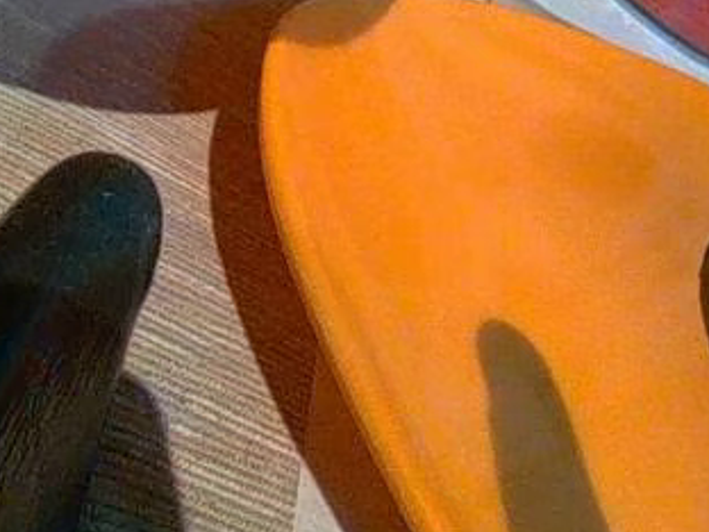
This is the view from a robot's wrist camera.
From where the camera stands, is pixel column 373, row 187 or pixel column 428, row 401 closer?
=> I'd say pixel column 428, row 401.
Pixel column 180, row 226 and pixel column 476, row 48: which of them is farther from the lens?
=> Farther: pixel column 476, row 48
Checking: how far is pixel column 478, row 394 from my camera right now (centimetres)? Roughly is fine.
=> Roughly 13 cm from the viewpoint.
In this image, is pixel column 287, row 187 over 5 cm away from the camera?
=> yes
i need the depth for pixel column 414, row 148
In centimetres, please. Roughly is fine.
=> It's about 16 cm away.
How far is pixel column 476, row 48 to pixel column 287, row 187 (centimetres)? Roughly is fine.
=> Roughly 10 cm.
